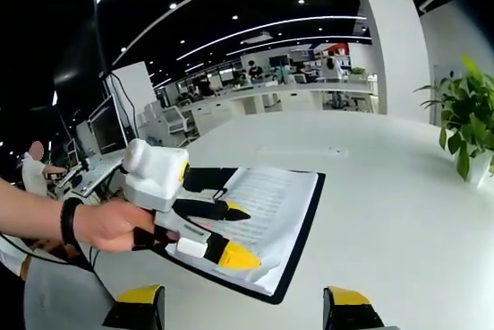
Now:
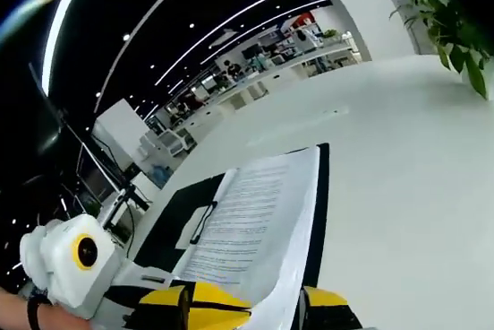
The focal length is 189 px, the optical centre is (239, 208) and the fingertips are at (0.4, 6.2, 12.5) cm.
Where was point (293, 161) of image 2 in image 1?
[296, 179]
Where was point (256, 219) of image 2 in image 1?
[263, 212]
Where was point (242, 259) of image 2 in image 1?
[251, 236]
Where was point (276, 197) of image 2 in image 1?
[280, 202]
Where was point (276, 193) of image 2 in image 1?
[280, 198]
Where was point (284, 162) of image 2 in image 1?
[288, 177]
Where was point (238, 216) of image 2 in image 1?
[248, 205]
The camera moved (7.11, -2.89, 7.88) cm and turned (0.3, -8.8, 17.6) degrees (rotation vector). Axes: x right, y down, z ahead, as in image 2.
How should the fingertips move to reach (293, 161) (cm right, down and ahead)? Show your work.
In image 1: (296, 179)
Lens distortion: small
Corrected for the turn = (296, 179) rotated by (-0.3, 8.8, -17.6) degrees = (317, 157)
Disparity in x = 317 - 293 = 24 px
Pixels from centre = 317 - 239 = 78 px
Depth = (focal length * move right - pixels from centre * move ahead) / disparity = (189 * 7.11 - 78 * 7.88) / 24 = (1343.79 - 614.64) / 24 = 729.15 / 24 = 30.4 cm
Right of the camera ~ 9.2 cm
Down from the camera ~ -8.0 cm
Offset = (right, down, depth) - fingertips = (9.2, -8.0, 30.4) - (0.4, 6.2, 12.5) = (8.8, -14.2, 17.9) cm
Between the fingers? no
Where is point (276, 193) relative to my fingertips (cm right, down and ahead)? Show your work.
In image 1: (280, 198)
Lens distortion: small
Corrected for the turn = (280, 198) rotated by (-0.3, 8.8, -17.6) degrees = (306, 182)
Disparity in x = 306 - 276 = 30 px
Pixels from centre = 306 - 239 = 67 px
Depth = (focal length * move right - pixels from centre * move ahead) / disparity = (189 * 7.11 - 67 * 7.88) / 30 = (1343.79 - 527.96) / 30 = 815.83 / 30 = 27.2 cm
Right of the camera = (x - centre x) * depth / focal length = (276 - 239) * 27.2 / 189 = 5.3 cm
Down from the camera = (y - centre y) * depth / focal length = (193 - 208) * 27.2 / 189 = -2.2 cm
Offset = (right, down, depth) - fingertips = (5.3, -2.2, 27.2) - (0.4, 6.2, 12.5) = (4.9, -8.4, 14.7) cm
Between the fingers? no
